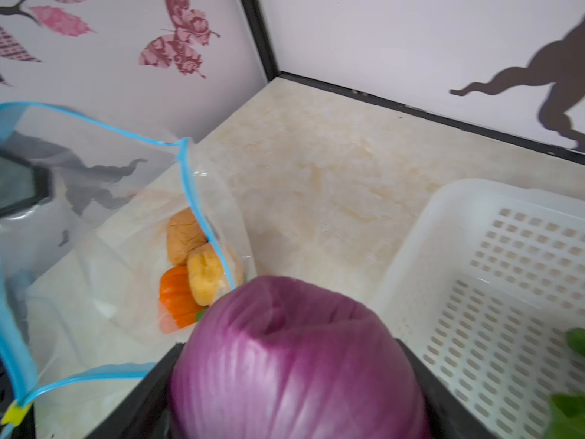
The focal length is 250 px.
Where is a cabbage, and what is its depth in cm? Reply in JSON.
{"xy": [294, 370], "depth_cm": 5.3}
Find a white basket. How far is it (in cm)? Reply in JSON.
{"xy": [517, 265], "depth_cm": 23.6}
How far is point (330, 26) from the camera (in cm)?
49.5
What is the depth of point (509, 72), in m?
0.346
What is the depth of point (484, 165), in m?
0.348
